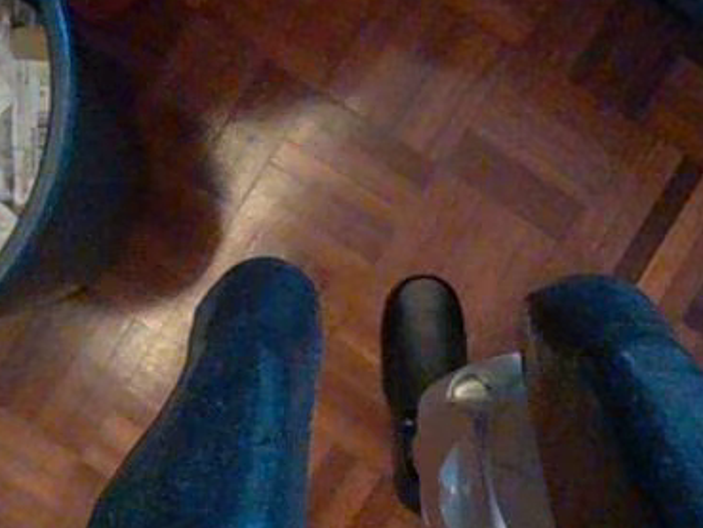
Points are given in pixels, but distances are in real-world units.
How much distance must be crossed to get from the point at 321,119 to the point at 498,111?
0.154 meters

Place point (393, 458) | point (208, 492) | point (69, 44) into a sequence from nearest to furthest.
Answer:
point (208, 492), point (69, 44), point (393, 458)

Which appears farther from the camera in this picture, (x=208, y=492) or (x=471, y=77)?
(x=471, y=77)

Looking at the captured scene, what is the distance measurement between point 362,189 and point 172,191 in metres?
0.165

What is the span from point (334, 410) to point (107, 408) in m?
0.197

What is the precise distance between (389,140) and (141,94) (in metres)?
0.218

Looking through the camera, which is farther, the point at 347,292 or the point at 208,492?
the point at 347,292

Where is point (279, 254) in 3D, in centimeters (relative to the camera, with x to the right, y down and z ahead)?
(-6.3, -0.8, 67.1)

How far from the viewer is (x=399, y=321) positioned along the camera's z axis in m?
0.651

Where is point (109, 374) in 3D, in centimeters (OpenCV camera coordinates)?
(-21.0, 9.6, 67.4)

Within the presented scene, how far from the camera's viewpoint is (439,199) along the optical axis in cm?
67.2

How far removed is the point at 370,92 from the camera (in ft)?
2.204

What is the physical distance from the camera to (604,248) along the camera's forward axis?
673mm

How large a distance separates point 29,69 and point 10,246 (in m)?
0.189

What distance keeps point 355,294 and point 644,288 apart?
255 millimetres

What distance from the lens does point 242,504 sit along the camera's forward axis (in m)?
0.060

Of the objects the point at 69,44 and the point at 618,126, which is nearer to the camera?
the point at 69,44

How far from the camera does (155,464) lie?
0.211ft

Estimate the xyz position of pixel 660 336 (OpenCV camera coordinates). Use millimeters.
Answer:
(32, 8, 80)

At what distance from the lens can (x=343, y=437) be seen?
0.669 m

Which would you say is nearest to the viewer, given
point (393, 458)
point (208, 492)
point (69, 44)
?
point (208, 492)

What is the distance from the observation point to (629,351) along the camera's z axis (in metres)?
0.077

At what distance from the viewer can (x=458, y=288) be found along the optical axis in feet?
2.206
